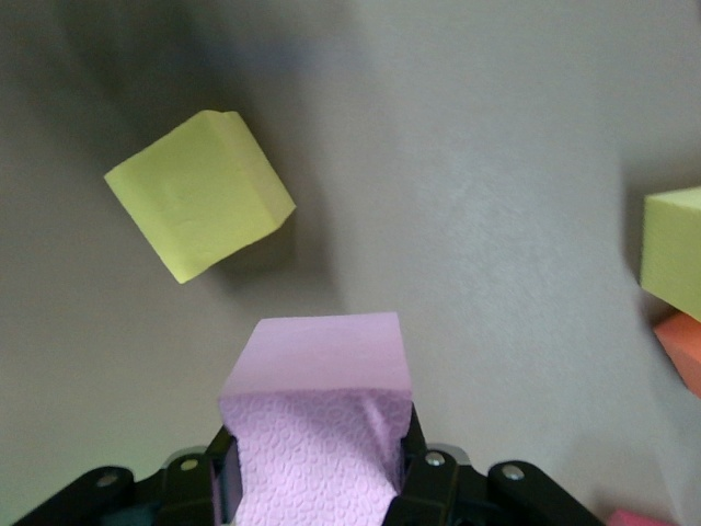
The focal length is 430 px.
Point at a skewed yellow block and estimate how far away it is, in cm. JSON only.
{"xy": [203, 192], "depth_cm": 19.3}
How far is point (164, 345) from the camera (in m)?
0.286
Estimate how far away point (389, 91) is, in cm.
23.4
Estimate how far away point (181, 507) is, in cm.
8.9
